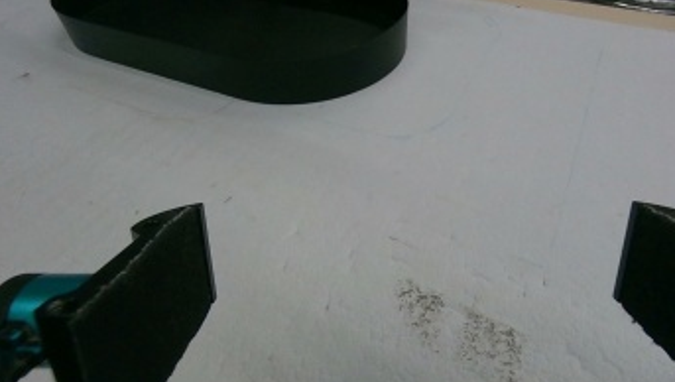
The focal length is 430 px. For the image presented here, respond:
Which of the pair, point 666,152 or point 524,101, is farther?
point 524,101

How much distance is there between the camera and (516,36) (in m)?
0.312

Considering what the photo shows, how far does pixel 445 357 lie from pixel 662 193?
0.136 metres

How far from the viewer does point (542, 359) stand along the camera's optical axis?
0.467 ft

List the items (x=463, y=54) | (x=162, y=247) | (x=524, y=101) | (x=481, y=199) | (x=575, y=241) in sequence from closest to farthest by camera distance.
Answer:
(x=162, y=247), (x=575, y=241), (x=481, y=199), (x=524, y=101), (x=463, y=54)

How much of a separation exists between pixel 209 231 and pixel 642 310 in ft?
0.555

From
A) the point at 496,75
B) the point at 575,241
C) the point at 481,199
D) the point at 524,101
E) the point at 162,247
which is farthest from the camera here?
the point at 496,75

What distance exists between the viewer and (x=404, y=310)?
6.36 inches

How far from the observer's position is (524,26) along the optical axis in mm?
321

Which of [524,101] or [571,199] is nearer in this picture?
[571,199]

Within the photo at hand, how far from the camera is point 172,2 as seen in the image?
398 millimetres

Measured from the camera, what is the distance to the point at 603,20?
32.0 cm

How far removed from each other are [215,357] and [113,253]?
0.246 feet

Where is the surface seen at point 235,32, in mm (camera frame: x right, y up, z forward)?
(-80, 124, 345)

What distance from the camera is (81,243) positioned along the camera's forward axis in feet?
0.660

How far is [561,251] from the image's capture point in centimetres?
17.3

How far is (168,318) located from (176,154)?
0.181 meters

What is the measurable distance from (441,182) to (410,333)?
0.271ft

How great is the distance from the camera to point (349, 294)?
6.64 inches

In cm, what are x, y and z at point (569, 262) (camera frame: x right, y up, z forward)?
(9.6, -3.0, 16.9)

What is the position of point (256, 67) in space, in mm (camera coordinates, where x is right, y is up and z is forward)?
(-47, 72, 256)

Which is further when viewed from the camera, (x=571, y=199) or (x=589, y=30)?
(x=589, y=30)

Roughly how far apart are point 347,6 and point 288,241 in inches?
9.46
